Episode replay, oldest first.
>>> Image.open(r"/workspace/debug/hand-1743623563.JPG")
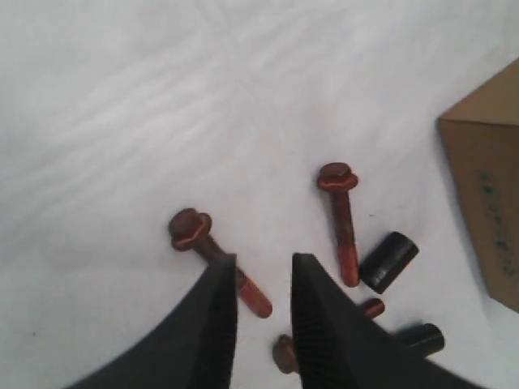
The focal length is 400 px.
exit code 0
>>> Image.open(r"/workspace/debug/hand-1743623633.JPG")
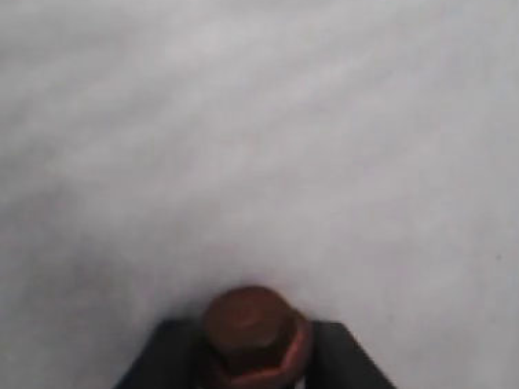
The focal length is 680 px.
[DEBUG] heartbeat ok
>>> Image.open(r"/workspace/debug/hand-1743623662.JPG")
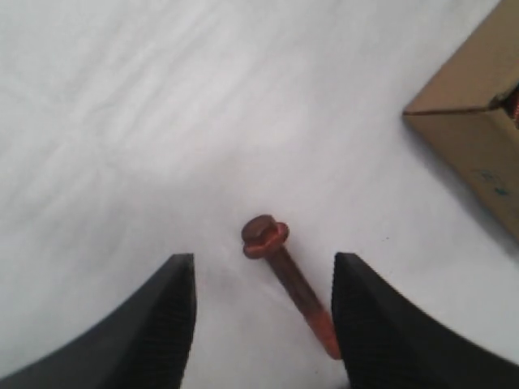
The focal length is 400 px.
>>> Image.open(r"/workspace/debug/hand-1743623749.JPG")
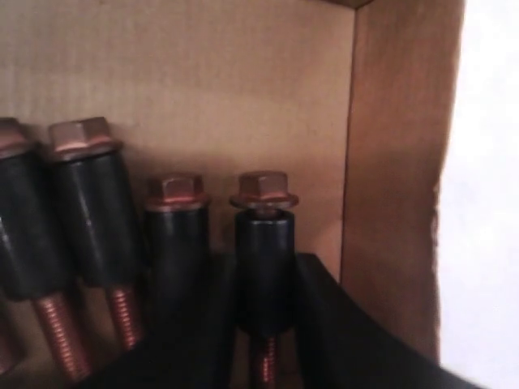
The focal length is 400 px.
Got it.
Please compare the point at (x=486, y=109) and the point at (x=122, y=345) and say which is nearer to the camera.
The point at (x=122, y=345).
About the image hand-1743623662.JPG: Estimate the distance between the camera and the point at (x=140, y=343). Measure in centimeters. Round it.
7 cm.
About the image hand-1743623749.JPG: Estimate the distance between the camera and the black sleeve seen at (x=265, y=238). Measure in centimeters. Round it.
10 cm.
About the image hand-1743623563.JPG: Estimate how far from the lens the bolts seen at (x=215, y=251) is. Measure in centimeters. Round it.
18 cm.
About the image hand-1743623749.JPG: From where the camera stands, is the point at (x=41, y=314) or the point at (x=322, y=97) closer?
The point at (x=41, y=314).
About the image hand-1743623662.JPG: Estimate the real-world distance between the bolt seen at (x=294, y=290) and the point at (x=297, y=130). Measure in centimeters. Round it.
7 cm.
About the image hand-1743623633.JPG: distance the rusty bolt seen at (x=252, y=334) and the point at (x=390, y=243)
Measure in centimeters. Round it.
3 cm.
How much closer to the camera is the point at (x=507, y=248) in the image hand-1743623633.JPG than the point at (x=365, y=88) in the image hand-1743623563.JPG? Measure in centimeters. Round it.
9 cm.
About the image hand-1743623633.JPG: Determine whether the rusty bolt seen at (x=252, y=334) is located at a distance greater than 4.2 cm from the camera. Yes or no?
Yes.
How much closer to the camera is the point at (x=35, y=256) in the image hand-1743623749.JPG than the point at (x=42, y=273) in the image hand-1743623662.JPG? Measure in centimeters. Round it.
5 cm.
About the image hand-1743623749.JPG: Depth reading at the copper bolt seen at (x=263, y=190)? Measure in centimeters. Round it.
11 cm.
